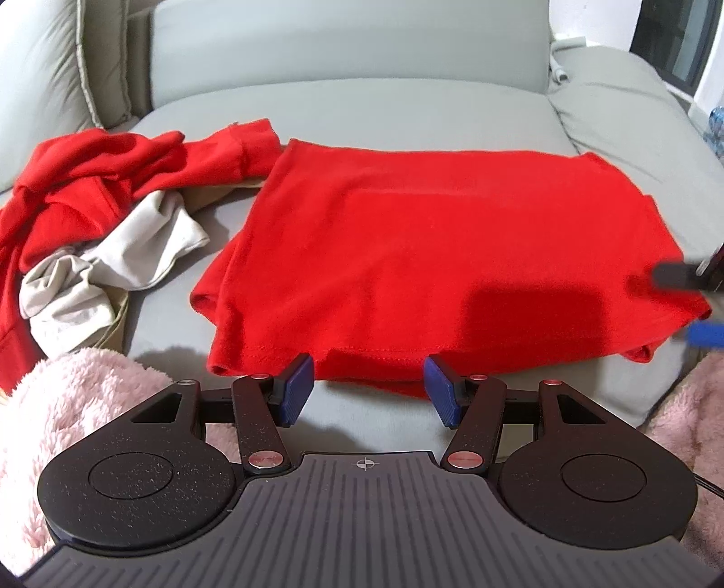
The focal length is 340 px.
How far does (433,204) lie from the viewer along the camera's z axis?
0.870ft

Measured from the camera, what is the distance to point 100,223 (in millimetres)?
192

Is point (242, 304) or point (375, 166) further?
point (375, 166)

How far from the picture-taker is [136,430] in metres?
0.062

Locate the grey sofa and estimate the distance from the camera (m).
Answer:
(362, 104), 0.447 m

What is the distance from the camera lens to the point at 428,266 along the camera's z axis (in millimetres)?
226

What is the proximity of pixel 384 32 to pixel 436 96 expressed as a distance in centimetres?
18.2

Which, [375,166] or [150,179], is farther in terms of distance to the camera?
[375,166]

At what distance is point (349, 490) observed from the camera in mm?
54

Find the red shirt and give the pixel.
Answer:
(430, 253)

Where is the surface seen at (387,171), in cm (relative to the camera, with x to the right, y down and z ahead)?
(1.9, -10.7, 30.1)

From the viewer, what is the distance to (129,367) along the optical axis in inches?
5.76

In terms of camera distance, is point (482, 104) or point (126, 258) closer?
point (126, 258)

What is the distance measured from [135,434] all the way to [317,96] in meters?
0.532

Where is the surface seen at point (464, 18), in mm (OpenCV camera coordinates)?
(183, -502, 462)

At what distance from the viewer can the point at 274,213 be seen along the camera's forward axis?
0.240 meters

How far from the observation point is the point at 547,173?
300mm

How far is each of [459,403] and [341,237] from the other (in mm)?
169

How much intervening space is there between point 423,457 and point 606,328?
200 mm
